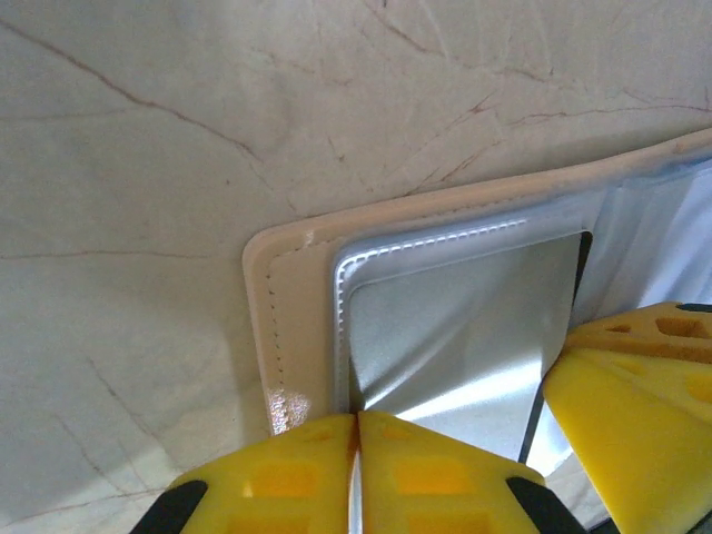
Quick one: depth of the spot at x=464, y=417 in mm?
116 millimetres
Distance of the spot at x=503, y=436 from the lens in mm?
129 millimetres
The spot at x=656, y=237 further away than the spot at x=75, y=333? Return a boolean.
true
